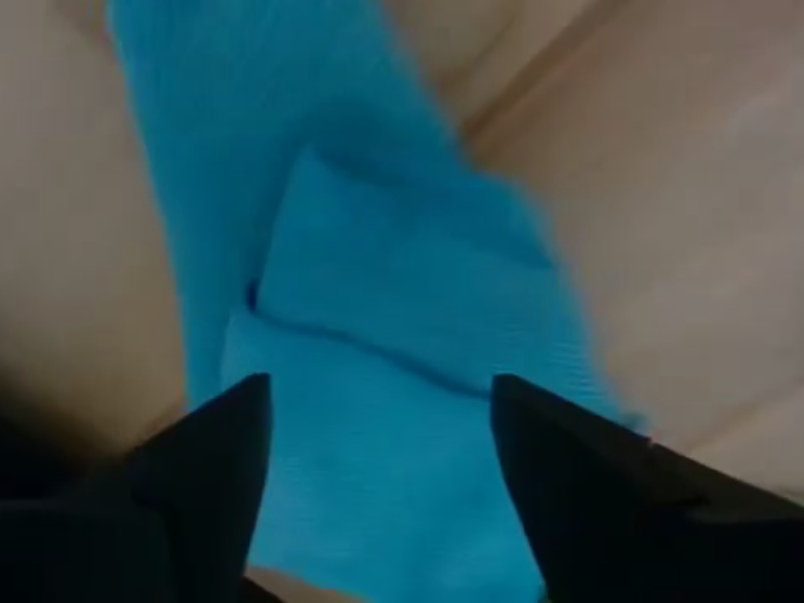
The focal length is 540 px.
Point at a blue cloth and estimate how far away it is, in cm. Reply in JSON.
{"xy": [330, 211], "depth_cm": 14.2}
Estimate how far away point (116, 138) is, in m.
0.14
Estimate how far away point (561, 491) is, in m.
0.08
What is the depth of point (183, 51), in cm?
13.2
